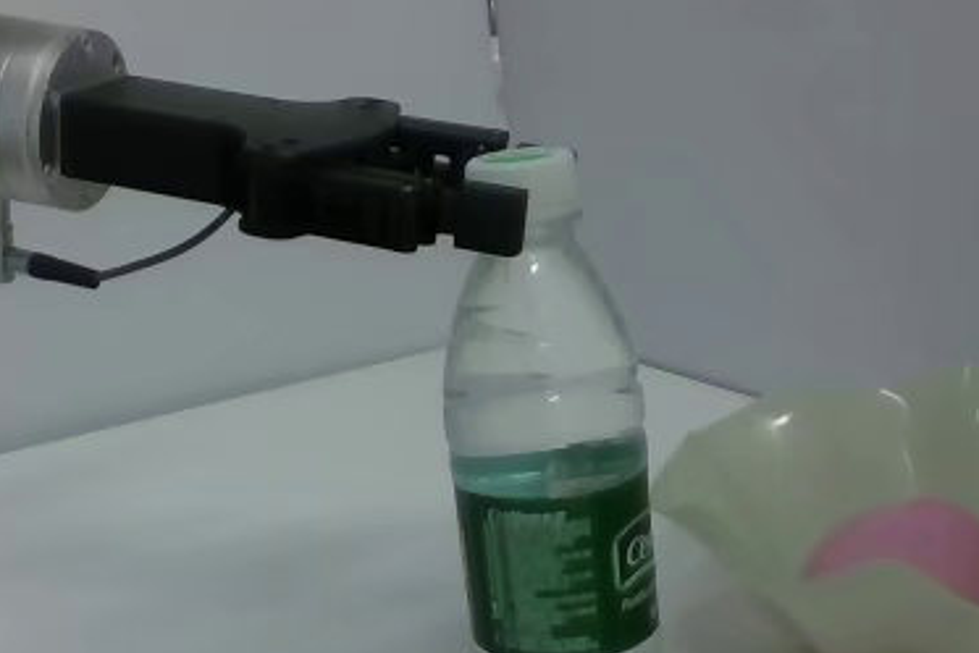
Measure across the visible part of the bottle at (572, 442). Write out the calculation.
Physical size: about 5.8 cm
Edge pixels: (451, 453), (645, 436)
Size in pixels = sqrt((645 - 451)^2 + (453 - 436)^2) = 195 px
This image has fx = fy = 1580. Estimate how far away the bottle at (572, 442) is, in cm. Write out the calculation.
Distance from the camera = focal length * physical size / size in pixels = 1580 * 5.8 / 195 = 47.0 cm
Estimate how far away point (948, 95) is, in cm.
64.4
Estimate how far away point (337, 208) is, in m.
0.448
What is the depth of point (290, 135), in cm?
45.5
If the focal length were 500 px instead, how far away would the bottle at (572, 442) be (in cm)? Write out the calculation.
Distance from the camera = focal length * physical size / size in pixels = 500 * 5.8 / 195 = 14.9 cm
